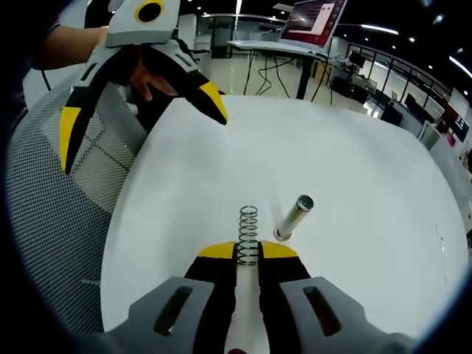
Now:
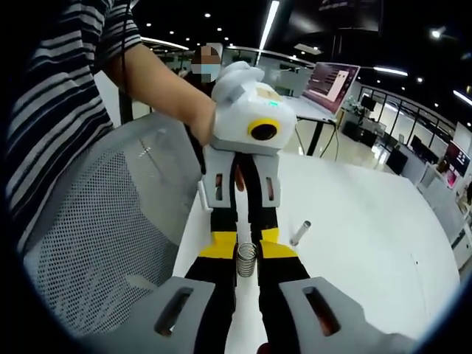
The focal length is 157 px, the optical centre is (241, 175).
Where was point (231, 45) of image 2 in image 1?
[205, 14]
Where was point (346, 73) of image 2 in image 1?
[331, 5]
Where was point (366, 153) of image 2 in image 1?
[358, 108]
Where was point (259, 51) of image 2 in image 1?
[236, 15]
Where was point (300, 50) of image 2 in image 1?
[280, 10]
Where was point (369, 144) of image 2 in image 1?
[361, 101]
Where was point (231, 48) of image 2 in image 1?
[205, 16]
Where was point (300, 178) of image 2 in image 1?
[287, 123]
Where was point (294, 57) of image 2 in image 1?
[274, 17]
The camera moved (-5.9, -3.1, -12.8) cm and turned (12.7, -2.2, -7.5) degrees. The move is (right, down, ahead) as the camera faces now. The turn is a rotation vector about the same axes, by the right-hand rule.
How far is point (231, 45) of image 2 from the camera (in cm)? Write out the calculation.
Same point in image 1: (205, 14)
Lens distortion: too large to triangulate
Estimated depth ≈ 415.9 cm
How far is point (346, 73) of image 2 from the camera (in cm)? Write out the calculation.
Same point in image 1: (331, 5)
Lens distortion: too large to triangulate
Estimated depth ≈ 40.3 cm
